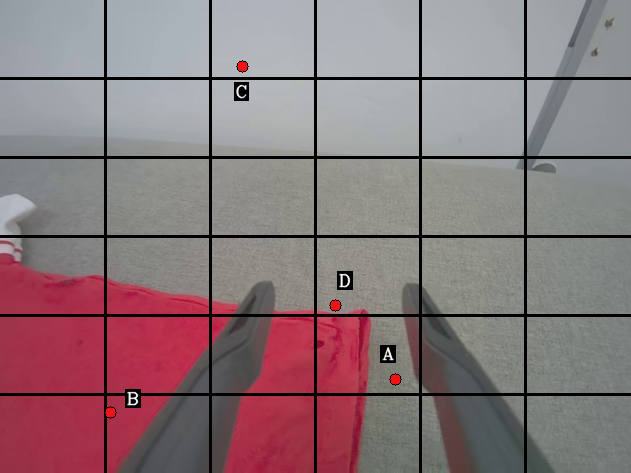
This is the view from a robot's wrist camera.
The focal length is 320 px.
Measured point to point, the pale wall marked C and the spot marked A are 481 mm apart.
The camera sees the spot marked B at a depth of 181 mm.
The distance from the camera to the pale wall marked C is 491 mm.
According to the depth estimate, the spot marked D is 226 mm from the camera.
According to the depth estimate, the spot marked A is 190 mm from the camera.
